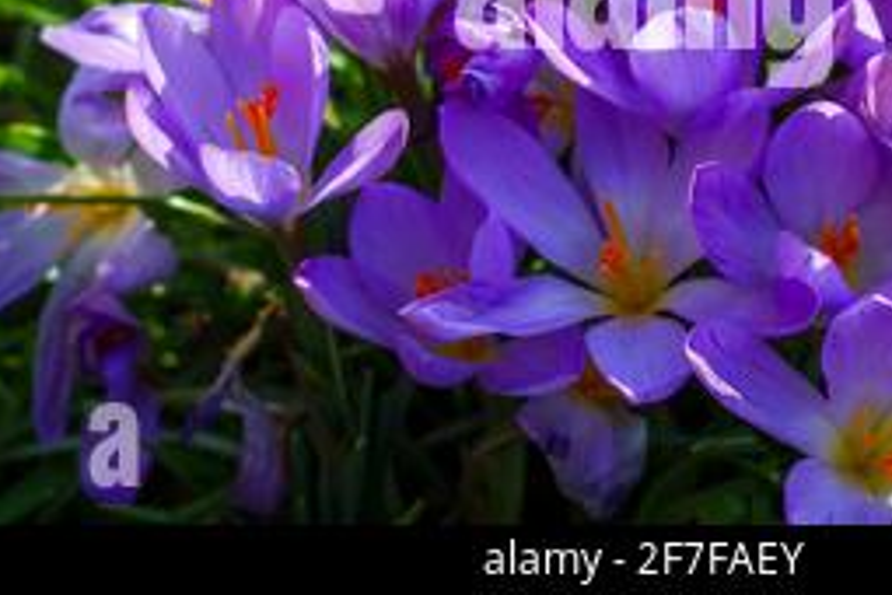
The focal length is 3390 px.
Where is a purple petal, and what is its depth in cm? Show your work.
Pixel: (501, 309)
Edges: (404, 316), (599, 299)
Apparent size = sqrt((599 - 404)^2 + (316 - 299)^2) = 196 px
Real size: about 2.7 cm
Depth = focal length * real size / apparent size = 3390 * 2.7 / 196 = 46.7 cm
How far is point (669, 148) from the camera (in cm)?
48.7
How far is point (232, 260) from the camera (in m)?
0.561
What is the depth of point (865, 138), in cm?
47.2
